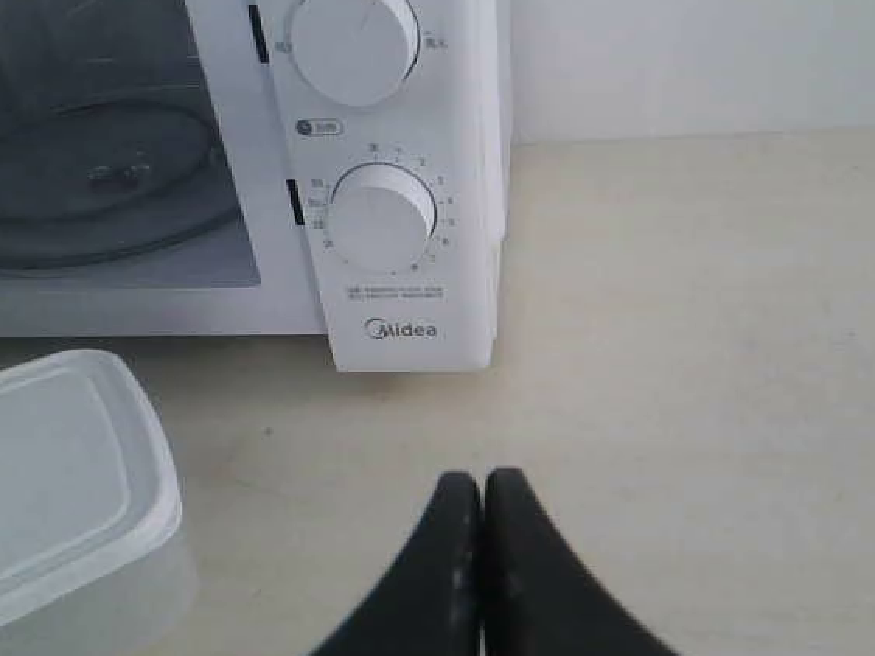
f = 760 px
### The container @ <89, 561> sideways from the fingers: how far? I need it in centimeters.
Left 13.0 centimeters.

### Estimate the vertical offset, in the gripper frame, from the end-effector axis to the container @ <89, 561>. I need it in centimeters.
Down 9.5 centimeters.

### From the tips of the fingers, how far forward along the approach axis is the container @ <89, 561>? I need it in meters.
0.116 meters.

